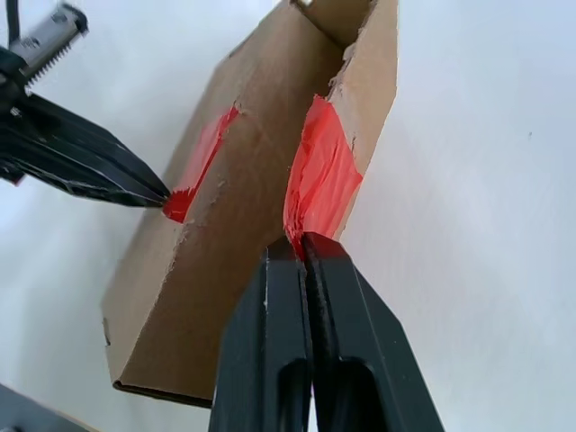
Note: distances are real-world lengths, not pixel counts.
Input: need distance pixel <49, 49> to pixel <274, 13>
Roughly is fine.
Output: 106mm
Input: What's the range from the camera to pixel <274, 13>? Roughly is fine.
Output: 136mm
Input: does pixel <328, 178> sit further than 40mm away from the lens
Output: yes
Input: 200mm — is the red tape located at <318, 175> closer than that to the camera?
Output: yes
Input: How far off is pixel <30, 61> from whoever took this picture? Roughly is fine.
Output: 155mm
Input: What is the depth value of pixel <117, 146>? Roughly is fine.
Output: 165mm
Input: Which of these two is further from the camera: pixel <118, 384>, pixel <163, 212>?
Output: pixel <163, 212>
